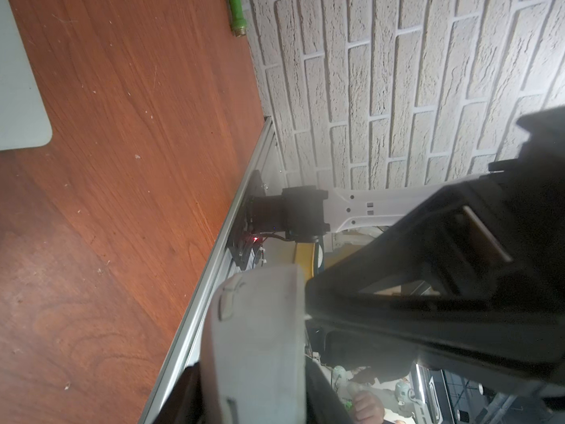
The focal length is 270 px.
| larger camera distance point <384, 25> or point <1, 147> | point <384, 25> |
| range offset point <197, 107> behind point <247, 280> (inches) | 10.1 |
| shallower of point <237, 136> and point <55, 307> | point <55, 307> |
